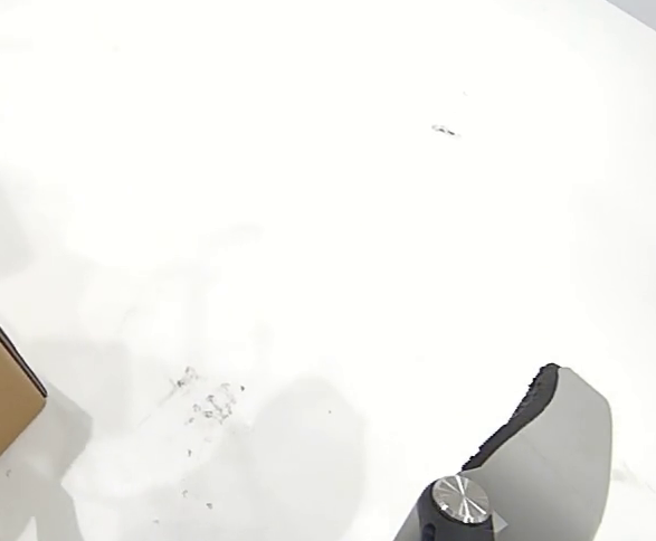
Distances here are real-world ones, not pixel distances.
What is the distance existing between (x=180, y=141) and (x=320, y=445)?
0.149m

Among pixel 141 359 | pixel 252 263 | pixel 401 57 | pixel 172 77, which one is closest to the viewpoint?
pixel 141 359

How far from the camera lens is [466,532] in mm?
74

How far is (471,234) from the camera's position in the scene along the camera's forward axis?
0.804 ft

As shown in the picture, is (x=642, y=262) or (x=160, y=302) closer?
(x=160, y=302)

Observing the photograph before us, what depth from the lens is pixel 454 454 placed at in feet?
0.638

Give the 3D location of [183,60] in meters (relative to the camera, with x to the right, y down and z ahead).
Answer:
(-0.073, -0.103, 0.272)

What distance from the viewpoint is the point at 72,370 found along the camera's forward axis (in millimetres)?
182

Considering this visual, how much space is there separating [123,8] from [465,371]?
24.9 cm

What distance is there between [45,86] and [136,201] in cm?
8.5

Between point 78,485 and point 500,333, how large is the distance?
167 millimetres

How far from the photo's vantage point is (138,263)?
20.9 cm

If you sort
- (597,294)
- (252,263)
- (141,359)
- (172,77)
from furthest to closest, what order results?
1. (172,77)
2. (597,294)
3. (252,263)
4. (141,359)

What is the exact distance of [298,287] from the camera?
21.7 cm

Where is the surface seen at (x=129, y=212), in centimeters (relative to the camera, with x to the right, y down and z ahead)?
(-8.6, -2.4, 22.1)

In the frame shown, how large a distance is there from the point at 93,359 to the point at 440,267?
143mm

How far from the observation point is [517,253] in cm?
24.4

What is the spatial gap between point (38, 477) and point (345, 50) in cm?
24.5

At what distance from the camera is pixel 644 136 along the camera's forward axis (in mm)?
292

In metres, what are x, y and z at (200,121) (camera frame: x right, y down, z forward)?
(-0.061, -0.068, 0.253)

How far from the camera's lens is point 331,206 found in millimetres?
240

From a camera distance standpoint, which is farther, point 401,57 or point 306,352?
point 401,57

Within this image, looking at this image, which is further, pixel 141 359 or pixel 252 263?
pixel 252 263
